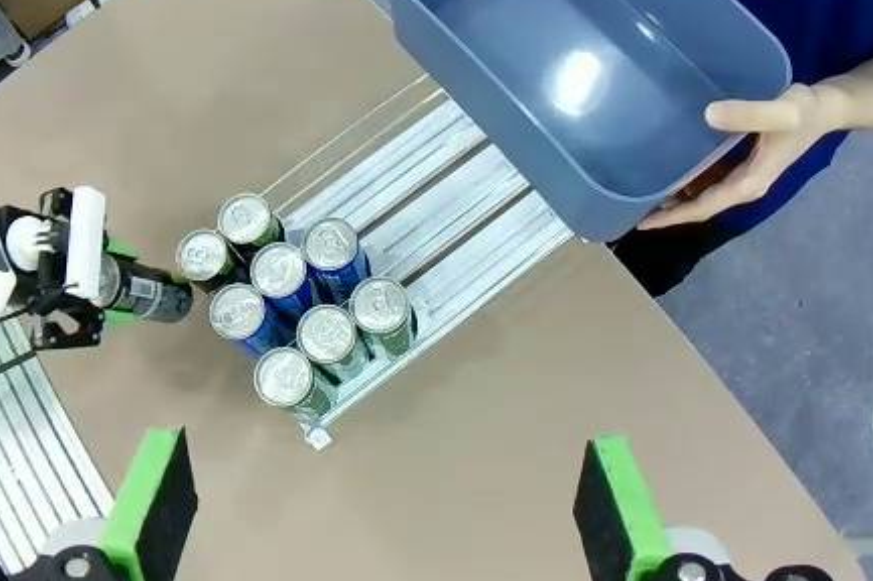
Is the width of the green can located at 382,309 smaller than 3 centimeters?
No.
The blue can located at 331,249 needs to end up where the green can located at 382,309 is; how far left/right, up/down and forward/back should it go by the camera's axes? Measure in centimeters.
Right by 4.5 centimeters, down by 5.2 centimeters, back by 2.3 centimeters.
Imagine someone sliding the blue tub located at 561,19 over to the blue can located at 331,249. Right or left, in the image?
Left.
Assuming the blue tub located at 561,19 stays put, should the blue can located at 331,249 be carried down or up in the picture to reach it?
Up.
